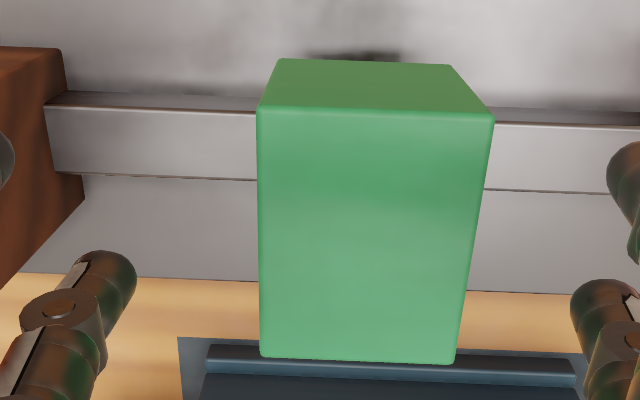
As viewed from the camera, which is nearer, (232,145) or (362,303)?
(362,303)

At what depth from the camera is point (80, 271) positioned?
13.9 centimetres

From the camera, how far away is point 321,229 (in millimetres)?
155

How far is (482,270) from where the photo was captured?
0.28 meters

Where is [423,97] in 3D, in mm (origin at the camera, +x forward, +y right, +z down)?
(152, 28, -27)

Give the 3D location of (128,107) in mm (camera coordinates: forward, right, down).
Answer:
(222, -75, -36)

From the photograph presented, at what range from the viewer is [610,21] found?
22.5cm

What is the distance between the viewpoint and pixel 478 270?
0.28 metres

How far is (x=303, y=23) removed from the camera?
0.23 m

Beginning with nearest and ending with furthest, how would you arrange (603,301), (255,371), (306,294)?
(603,301) → (306,294) → (255,371)

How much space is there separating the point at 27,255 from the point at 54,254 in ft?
0.22

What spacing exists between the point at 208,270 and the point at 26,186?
0.313ft

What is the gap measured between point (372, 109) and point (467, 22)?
108 millimetres

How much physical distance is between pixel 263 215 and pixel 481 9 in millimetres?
132

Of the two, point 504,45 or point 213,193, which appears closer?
point 504,45

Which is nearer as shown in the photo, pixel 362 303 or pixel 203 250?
pixel 362 303

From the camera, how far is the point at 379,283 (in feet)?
0.53

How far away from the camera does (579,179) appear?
22.9 cm

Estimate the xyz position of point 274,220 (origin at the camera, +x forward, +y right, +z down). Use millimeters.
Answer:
(154, -12, 6)

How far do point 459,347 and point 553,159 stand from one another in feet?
0.44

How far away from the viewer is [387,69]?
18.2cm

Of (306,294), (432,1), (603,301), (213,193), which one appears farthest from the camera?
(213,193)

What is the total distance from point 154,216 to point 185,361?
0.10m
